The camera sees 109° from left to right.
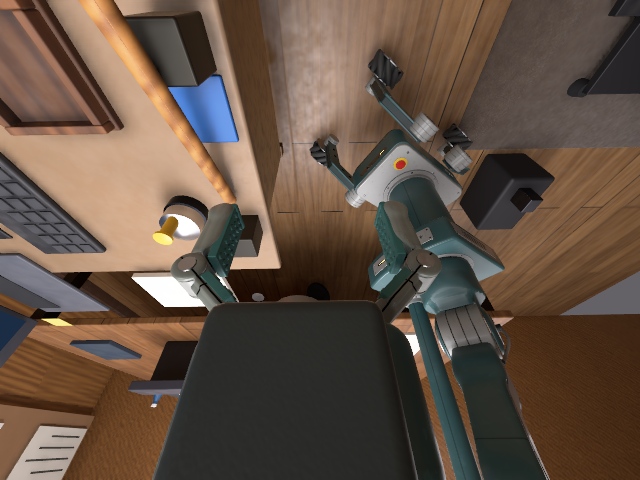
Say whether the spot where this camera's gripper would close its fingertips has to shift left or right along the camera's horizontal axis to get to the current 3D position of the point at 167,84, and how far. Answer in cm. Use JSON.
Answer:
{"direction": "left", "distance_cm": 20.1}

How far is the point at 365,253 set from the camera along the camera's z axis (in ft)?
6.303

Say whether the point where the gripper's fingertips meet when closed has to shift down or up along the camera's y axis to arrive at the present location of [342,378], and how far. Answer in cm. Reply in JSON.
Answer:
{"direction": "down", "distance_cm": 3.4}

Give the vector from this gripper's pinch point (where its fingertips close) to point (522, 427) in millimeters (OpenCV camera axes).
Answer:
(274, 263, 182)

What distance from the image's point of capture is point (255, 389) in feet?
0.104

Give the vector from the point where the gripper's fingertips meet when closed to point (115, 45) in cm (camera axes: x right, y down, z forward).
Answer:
(-21.1, -19.2, 12.2)

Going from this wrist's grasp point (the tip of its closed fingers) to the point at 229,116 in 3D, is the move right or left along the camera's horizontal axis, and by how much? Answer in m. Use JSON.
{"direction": "left", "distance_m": 0.158}

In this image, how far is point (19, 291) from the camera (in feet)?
2.749

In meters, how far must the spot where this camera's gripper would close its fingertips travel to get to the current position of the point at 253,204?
0.493

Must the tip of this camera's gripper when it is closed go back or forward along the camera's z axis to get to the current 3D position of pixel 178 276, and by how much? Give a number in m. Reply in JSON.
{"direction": "back", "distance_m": 0.035}

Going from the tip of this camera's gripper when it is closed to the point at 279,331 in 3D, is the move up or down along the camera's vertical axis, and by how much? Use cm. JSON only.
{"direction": "down", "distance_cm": 2.9}

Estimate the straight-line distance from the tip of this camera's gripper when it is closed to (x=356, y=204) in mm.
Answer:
922

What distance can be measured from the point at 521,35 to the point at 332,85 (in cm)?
75.7

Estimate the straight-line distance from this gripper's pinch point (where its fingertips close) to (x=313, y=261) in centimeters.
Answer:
188.7

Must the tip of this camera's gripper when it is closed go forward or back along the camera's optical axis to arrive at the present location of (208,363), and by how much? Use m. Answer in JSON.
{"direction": "back", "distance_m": 0.085}

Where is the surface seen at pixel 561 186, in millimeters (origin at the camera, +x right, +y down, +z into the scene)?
(1532, -339, 1443)

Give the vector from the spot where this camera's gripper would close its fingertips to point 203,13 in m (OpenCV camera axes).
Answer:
(-0.159, -0.306, 0.203)

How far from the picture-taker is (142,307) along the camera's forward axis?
259.7cm

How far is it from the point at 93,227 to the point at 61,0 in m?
0.512

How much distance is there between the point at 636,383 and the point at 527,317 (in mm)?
1016
